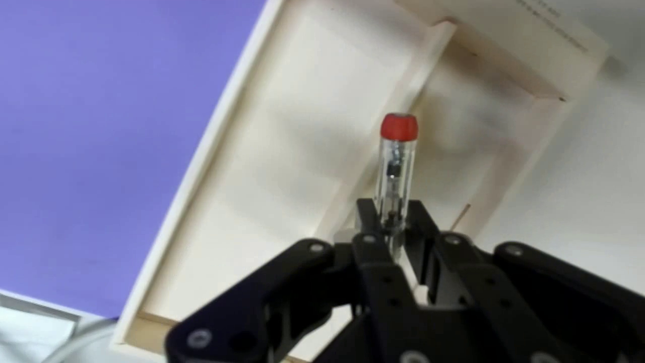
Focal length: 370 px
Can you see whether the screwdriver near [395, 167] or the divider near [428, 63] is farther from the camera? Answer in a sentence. The divider is further away.
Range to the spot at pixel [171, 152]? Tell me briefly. Somewhere near 8.6 inches.
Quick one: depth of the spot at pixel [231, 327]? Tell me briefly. Roughly 3.4 inches from the viewpoint.
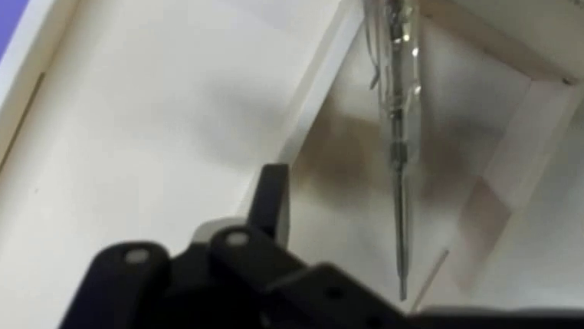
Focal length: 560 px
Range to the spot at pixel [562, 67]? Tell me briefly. Somewhere near 7.9 inches.
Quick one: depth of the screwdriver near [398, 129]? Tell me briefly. Roughly 8.7 inches from the viewpoint.
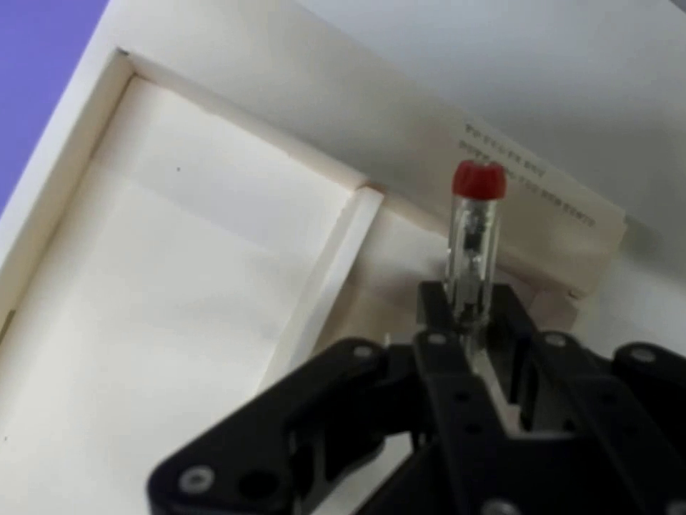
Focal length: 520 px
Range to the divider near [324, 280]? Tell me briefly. Somewhere near 7.4 inches.
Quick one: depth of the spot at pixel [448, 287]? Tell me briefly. Roughly 6.1 inches from the viewpoint.
